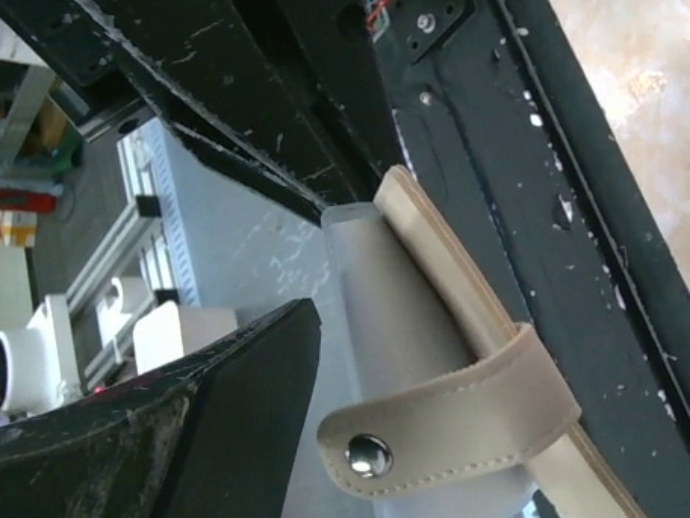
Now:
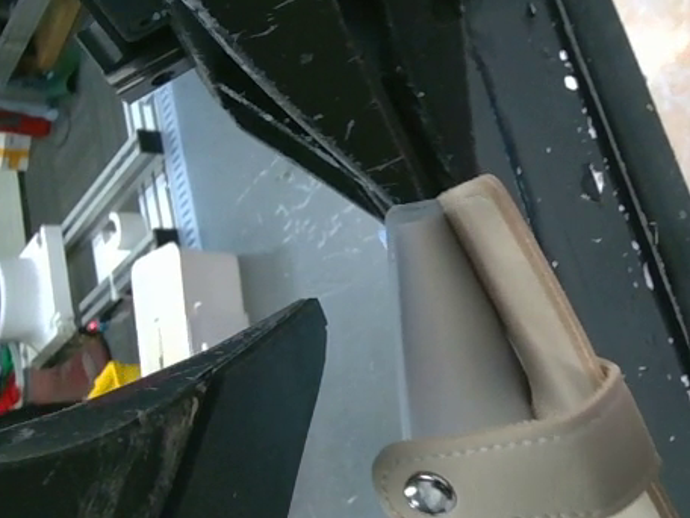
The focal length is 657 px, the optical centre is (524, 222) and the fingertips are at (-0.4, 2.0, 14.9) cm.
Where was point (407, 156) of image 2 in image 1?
[338, 164]
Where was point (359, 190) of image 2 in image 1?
[311, 207]
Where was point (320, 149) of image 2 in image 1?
[267, 171]
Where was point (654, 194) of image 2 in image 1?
[621, 219]
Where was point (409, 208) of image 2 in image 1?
[342, 209]
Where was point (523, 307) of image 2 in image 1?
[454, 287]
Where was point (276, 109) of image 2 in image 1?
[224, 140]
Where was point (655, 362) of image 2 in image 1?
[632, 380]
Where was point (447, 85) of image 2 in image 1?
[364, 97]
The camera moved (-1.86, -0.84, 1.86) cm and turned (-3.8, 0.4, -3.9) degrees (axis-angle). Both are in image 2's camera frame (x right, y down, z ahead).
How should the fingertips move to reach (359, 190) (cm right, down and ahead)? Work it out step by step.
In image 1: (311, 207)
Lens distortion: small
With the camera's turn undone = (311, 207) rotated by (3.8, -0.4, 3.9) degrees = (308, 148)
Parallax in x = 308 - 359 = -51 px
Pixels from centre = 308 - 524 = -216 px
Depth = (focal length · move right - pixels from centre · move ahead) / parallax = (657 · (-1.86) - (-216) · 1.86) / (-51) = (-1222.02 - (-401.76)) / (-51) = -820.26 / (-51) = 16.1 cm
Right of the camera = (x - centre x) · depth / focal length = (359 - 524) · 16.1 / 657 = -4.0 cm
Down from the camera = (y - centre y) · depth / focal length = (190 - 222) · 16.1 / 657 = -0.8 cm
Offset = (right, down, depth) - fingertips = (-4.0, -0.8, 16.1) - (-0.4, 2.0, 14.9) = (-3.6, -2.8, 1.2) cm
Would the fingertips close on that exact spot? no
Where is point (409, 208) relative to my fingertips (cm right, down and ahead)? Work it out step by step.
In image 1: (342, 209)
Lens distortion: small
With the camera's turn undone = (342, 209) rotated by (3.8, -0.4, 3.9) degrees = (339, 153)
Parallax in x = 339 - 409 = -70 px
Pixels from centre = 339 - 524 = -185 px
Depth = (focal length · move right - pixels from centre · move ahead) / parallax = (657 · (-1.86) - (-185) · 1.86) / (-70) = (-1222.02 - (-344.1)) / (-70) = -877.92 / (-70) = 12.5 cm
Right of the camera = (x - centre x) · depth / focal length = (409 - 524) · 12.5 / 657 = -2.2 cm
Down from the camera = (y - centre y) · depth / focal length = (208 - 222) · 12.5 / 657 = -0.3 cm
Offset = (right, down, depth) - fingertips = (-2.2, -0.3, 12.5) - (-0.4, 2.0, 14.9) = (-1.8, -2.3, -2.4) cm
Would the fingertips close on that exact spot? no
